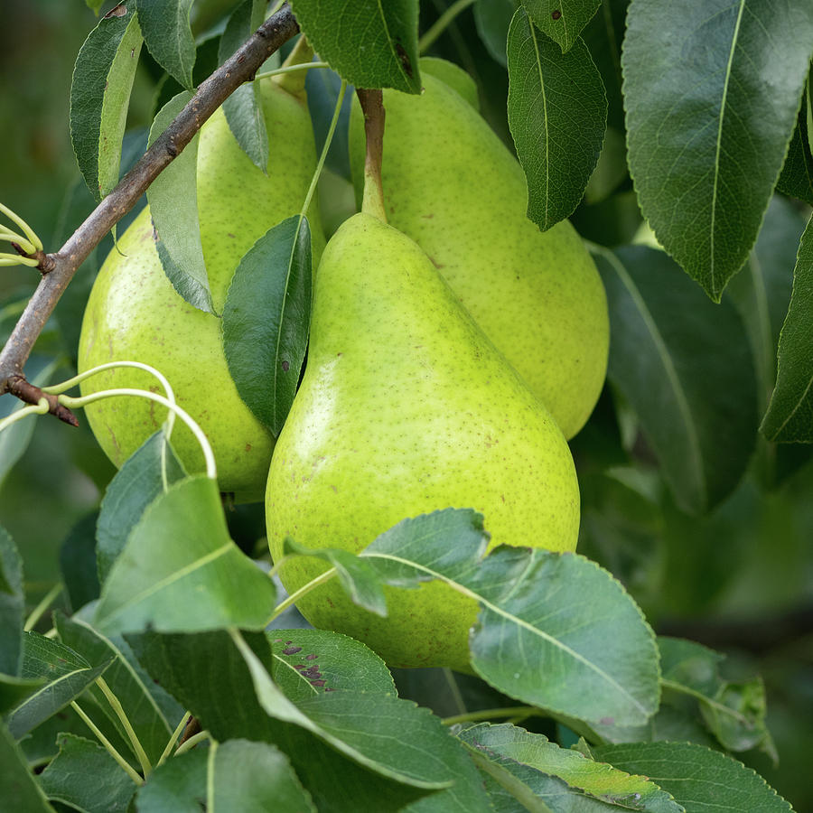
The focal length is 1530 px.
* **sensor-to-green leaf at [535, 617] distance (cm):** 31.7
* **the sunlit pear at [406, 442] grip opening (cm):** 6.7
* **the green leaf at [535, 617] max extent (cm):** 6.5
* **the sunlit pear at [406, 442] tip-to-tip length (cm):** 10.6
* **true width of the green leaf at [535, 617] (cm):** 3.2
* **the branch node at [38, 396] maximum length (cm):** 1.8
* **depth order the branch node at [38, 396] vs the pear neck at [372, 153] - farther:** pear neck
